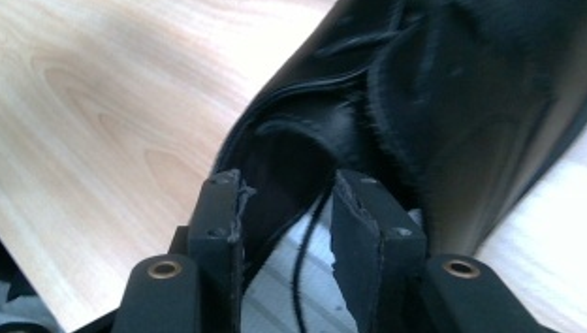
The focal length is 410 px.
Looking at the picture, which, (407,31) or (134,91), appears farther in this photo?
(134,91)

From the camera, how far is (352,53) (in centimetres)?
10.0

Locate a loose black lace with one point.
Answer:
[296, 286]

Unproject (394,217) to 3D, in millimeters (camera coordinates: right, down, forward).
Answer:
(19, 10, 78)

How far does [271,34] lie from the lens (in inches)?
10.10

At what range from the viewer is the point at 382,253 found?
0.07 metres

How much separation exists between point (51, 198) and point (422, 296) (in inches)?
11.74

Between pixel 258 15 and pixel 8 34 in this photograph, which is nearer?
pixel 258 15

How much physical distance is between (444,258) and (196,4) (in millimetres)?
268

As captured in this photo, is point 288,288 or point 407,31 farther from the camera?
point 288,288

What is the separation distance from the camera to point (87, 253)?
0.26 meters

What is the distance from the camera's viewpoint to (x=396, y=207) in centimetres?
8.1

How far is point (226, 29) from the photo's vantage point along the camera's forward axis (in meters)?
0.27

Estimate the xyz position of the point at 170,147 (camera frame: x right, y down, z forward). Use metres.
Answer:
(-0.080, -0.012, 0.261)

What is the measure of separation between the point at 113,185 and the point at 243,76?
0.12 meters

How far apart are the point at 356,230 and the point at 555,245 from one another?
131mm

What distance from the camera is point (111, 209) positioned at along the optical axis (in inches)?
10.40

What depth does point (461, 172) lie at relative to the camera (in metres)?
0.11
